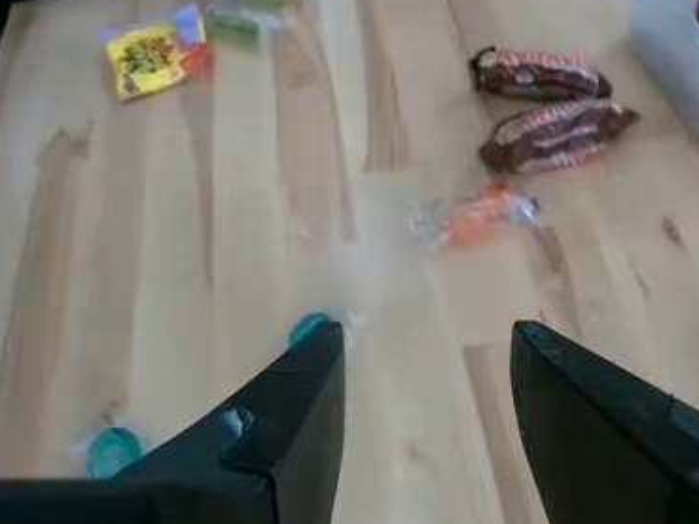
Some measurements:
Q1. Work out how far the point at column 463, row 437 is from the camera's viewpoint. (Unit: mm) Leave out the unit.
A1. 291

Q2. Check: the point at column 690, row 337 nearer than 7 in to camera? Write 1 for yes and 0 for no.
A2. 0

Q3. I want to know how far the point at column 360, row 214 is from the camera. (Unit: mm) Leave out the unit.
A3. 373

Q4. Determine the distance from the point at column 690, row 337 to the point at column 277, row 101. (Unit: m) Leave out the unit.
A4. 0.304

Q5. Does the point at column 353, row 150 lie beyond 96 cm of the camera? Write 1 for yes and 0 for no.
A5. 0

